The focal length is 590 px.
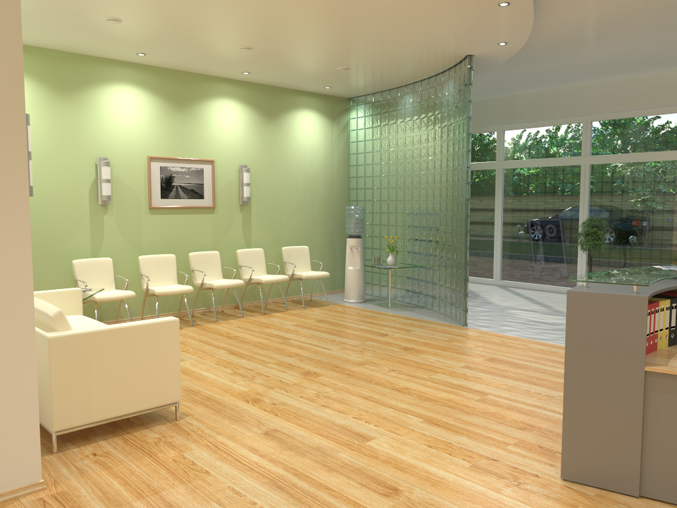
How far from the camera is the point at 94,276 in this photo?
7.16 metres

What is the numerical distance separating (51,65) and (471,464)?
6.37 metres

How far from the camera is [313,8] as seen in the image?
5.43 metres

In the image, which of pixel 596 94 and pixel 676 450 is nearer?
pixel 676 450

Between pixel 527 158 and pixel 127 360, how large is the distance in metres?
8.57

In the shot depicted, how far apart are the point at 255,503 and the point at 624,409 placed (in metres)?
2.00

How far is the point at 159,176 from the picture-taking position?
25.7 feet

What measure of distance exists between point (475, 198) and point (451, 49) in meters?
4.94

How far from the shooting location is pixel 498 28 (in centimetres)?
604

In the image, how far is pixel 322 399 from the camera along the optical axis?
15.3 ft

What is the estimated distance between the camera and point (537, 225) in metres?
10.5

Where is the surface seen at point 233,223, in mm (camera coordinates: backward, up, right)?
(-8670, 445, -1559)

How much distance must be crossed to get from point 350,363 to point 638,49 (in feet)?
18.1

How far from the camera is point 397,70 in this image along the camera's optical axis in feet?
26.1

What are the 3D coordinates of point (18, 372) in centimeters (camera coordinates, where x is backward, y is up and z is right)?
(-308, -62, -168)

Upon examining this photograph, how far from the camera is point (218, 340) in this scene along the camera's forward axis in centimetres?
668

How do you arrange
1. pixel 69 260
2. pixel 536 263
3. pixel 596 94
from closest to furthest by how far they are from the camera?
pixel 69 260 → pixel 596 94 → pixel 536 263

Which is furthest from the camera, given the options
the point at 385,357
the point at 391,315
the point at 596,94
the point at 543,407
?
the point at 596,94

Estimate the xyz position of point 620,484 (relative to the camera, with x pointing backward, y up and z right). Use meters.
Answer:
(-3.13, -1.23, 1.51)

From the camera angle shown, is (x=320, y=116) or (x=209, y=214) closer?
(x=209, y=214)

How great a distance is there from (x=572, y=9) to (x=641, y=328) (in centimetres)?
413

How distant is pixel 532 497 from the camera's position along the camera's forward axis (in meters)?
3.10

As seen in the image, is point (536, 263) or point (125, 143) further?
point (536, 263)
